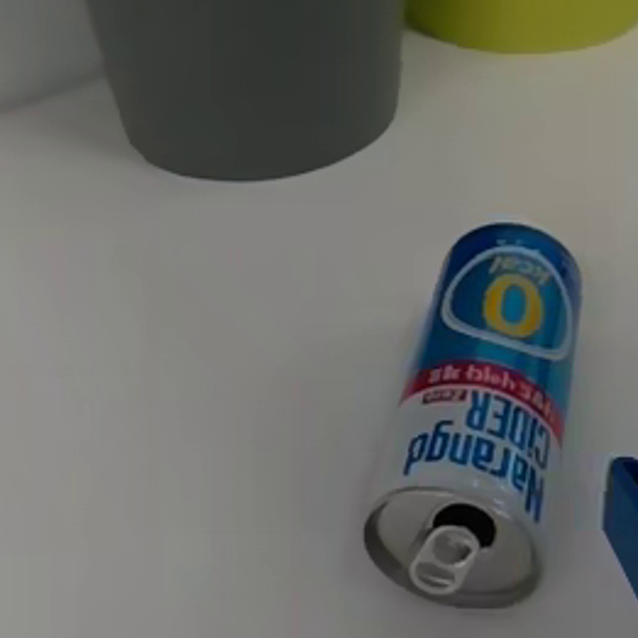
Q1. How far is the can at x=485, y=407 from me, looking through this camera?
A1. The can at x=485, y=407 sits about 282 millimeters away.

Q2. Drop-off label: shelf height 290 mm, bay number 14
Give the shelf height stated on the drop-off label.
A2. 290 mm

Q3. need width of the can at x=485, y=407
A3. roughly 50 millimeters

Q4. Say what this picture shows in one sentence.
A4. An opened Narangd Cider drink can lies on its side on a pale surface, with the lower parts of a dark grey container and a yellow-green object behind it.

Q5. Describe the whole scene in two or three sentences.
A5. A blue, white and red drink can lies on its side on a plain, pale surface, with its opened top facing the camera. Behind it are the lower part of a dark grey, tapered container and the edge of a yellow-green object. Part of something blue shows at the right edge.

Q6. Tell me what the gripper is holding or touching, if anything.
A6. Nothing visible

